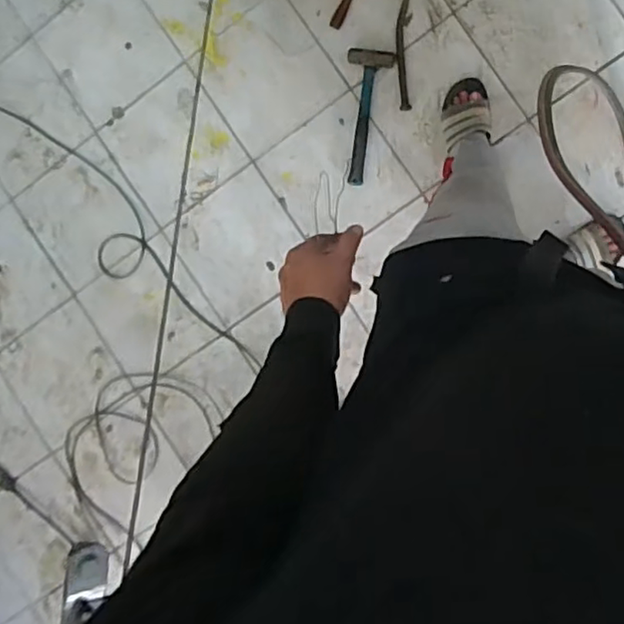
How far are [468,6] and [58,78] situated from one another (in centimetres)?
112.1

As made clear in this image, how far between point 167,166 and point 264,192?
283 mm

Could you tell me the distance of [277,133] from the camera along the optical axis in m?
1.553

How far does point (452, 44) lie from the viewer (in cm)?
133.8

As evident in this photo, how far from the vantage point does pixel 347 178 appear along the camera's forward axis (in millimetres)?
1502

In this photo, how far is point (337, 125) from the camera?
4.886 ft

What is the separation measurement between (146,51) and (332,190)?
0.632 m

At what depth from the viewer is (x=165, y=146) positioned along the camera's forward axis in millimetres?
1701

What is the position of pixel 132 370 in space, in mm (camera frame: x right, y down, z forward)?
(-451, 126, 1858)

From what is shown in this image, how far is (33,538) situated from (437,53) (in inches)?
69.29

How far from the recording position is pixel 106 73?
1.694 metres

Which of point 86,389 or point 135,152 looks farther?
point 86,389

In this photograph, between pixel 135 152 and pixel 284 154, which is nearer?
pixel 284 154

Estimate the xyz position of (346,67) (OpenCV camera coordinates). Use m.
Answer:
(0.079, -0.594, 1.432)

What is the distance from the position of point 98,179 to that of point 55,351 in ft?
1.596

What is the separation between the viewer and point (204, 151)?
159.2 cm

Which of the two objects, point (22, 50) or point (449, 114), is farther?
point (22, 50)

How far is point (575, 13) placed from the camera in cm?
124.6

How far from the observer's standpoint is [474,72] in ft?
4.379

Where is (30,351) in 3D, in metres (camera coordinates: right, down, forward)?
(-0.740, 0.074, 1.957)

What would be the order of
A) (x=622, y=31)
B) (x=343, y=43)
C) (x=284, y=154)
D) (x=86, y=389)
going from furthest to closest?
(x=86, y=389)
(x=284, y=154)
(x=343, y=43)
(x=622, y=31)

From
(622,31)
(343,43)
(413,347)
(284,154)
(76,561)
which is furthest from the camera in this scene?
(284,154)

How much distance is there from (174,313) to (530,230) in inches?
36.90
